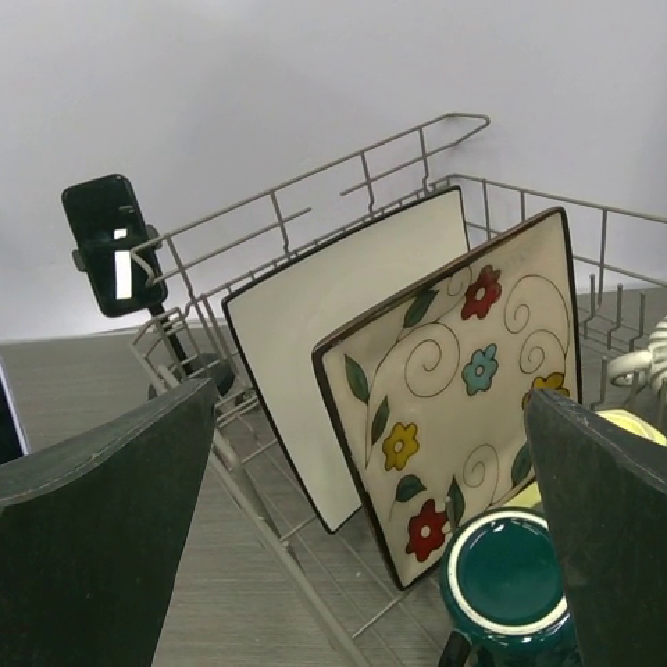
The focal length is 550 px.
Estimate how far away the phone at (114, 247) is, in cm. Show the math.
Actual size ≈ 14.7 cm
Opposite edges: (93, 179), (134, 311)
Size in pixels = √((134 − 93)² + (311 − 179)²) = 138 px
Distance = focal length × actual size ÷ size in pixels = 550 × 14.7 ÷ 138 = 58.6 cm
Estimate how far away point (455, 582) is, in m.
0.296
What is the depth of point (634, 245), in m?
0.730
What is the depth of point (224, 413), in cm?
64.7
